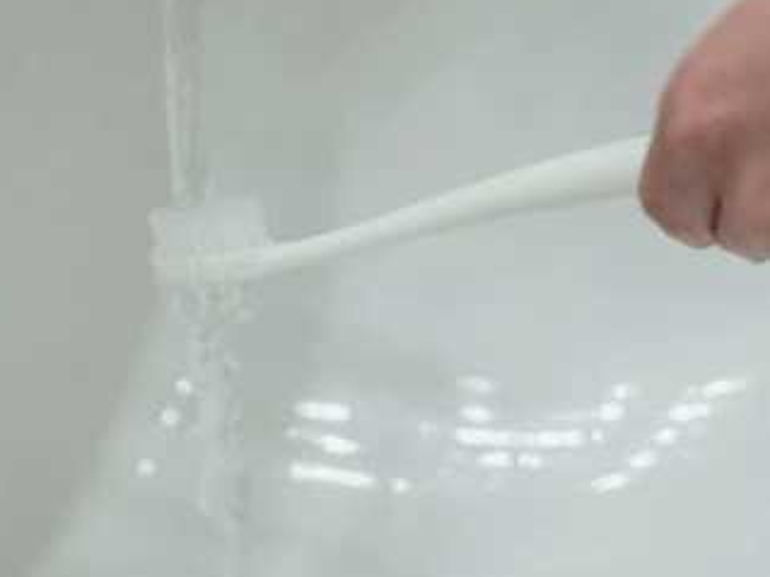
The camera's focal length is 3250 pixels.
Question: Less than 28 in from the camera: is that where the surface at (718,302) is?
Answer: No

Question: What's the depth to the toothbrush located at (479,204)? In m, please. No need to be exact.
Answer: 0.77 m

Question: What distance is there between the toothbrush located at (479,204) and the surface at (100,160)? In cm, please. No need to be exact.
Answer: 18 cm

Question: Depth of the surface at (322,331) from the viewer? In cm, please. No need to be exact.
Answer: 94 cm

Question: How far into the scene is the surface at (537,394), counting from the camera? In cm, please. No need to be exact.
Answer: 92 cm

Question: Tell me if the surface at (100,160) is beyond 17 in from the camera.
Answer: Yes

